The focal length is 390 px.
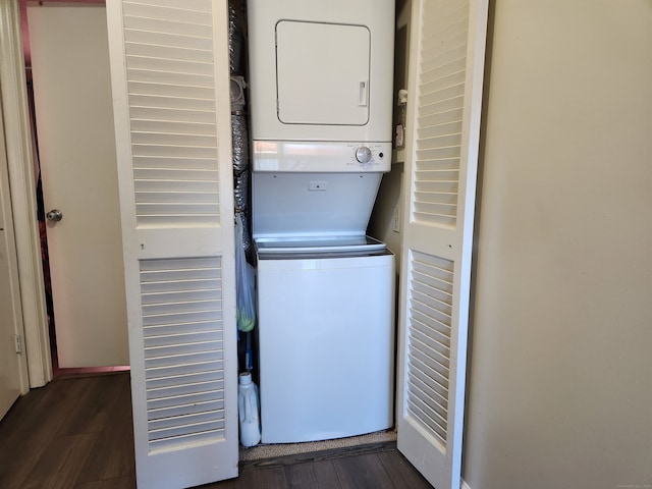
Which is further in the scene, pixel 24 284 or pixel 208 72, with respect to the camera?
pixel 24 284

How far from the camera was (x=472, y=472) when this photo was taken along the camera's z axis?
4.42 ft

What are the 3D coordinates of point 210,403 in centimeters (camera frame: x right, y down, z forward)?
(-43, 59, 145)

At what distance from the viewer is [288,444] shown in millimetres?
1685

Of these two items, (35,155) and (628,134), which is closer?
(628,134)

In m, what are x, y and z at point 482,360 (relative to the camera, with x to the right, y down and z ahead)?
(0.51, 0.38, 1.28)

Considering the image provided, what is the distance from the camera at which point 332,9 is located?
155 centimetres

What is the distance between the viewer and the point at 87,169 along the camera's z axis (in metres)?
2.14

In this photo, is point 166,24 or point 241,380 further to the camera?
point 241,380

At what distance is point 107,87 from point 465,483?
2475 mm

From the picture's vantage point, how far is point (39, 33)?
79.0 inches

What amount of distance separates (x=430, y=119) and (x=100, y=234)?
188 cm

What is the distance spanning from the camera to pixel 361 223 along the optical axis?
1.98 m

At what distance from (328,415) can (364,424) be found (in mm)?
175

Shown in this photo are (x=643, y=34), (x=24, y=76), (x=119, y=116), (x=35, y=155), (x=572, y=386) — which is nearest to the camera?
(x=643, y=34)

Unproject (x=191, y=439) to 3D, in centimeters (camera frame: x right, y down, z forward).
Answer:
(-50, 72, 145)

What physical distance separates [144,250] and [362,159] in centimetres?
92

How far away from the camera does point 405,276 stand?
1.56 metres

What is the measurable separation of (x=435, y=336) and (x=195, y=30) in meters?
1.32

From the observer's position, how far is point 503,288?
1170 mm

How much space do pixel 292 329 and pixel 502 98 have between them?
1121mm

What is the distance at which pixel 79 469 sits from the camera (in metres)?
1.52

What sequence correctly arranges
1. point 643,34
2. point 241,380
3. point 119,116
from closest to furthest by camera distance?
point 643,34 → point 119,116 → point 241,380
